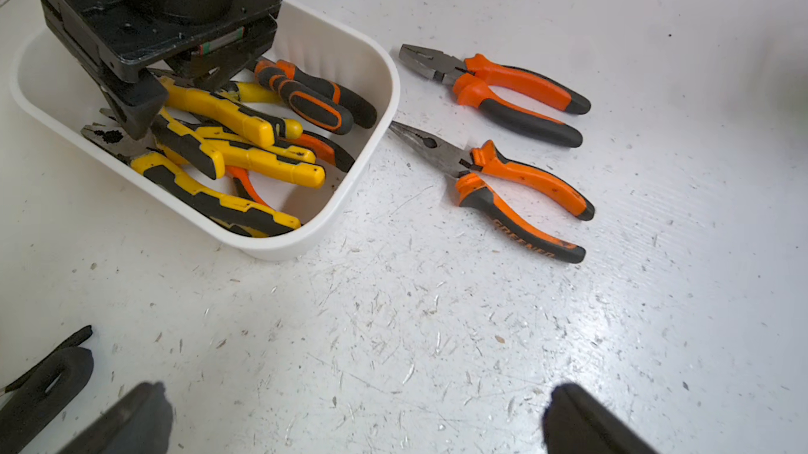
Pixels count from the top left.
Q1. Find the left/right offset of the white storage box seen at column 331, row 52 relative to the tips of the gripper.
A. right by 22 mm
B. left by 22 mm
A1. B

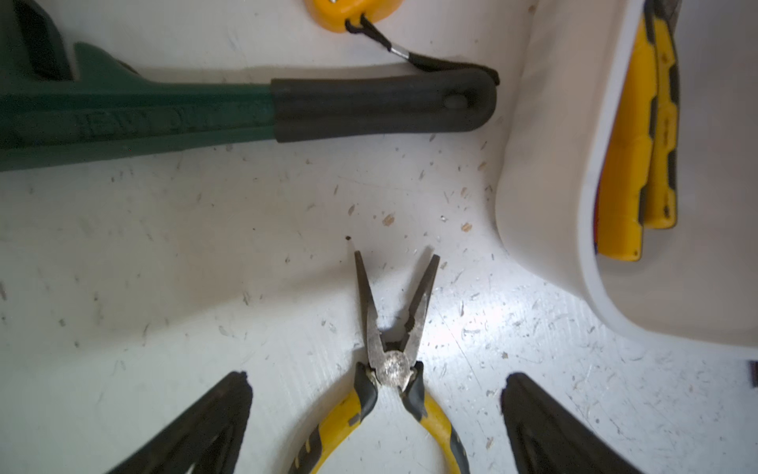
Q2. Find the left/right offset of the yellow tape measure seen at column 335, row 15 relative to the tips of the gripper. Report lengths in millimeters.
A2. Left by 18 mm

